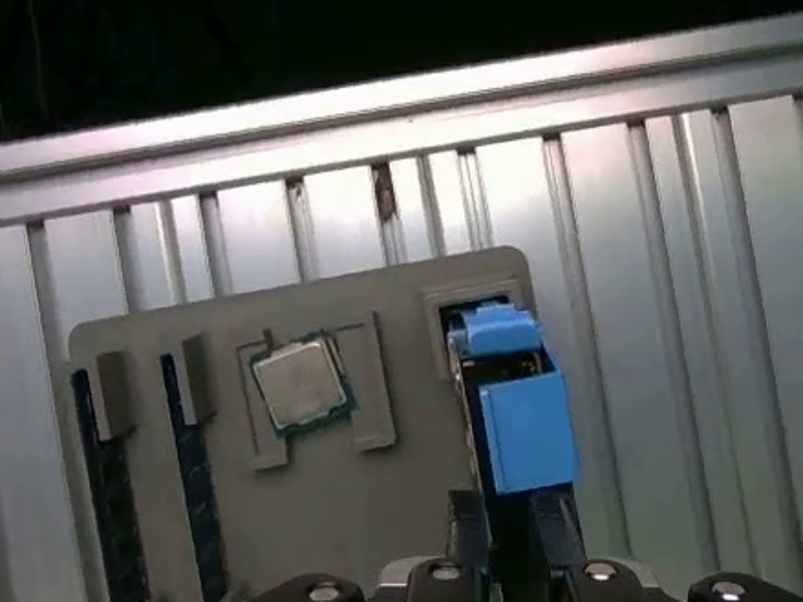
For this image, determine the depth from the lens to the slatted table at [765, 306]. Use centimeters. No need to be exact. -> about 33cm
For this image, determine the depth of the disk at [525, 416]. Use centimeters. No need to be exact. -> about 17cm
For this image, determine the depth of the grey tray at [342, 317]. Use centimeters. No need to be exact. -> about 32cm
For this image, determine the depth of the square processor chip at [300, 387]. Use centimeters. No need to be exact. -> about 31cm
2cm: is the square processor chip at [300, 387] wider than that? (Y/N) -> Y
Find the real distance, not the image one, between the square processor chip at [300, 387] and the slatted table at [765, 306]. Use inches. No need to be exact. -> about 8in
